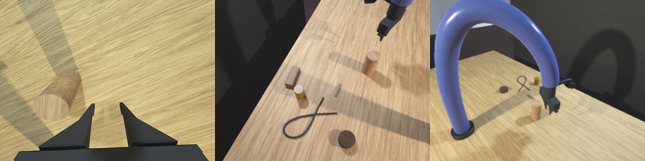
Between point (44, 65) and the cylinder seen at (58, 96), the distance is one hundred eight millimetres.
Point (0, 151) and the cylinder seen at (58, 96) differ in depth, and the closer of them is the cylinder seen at (58, 96).
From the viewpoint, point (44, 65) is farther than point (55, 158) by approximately one hundred forty-eight millimetres.
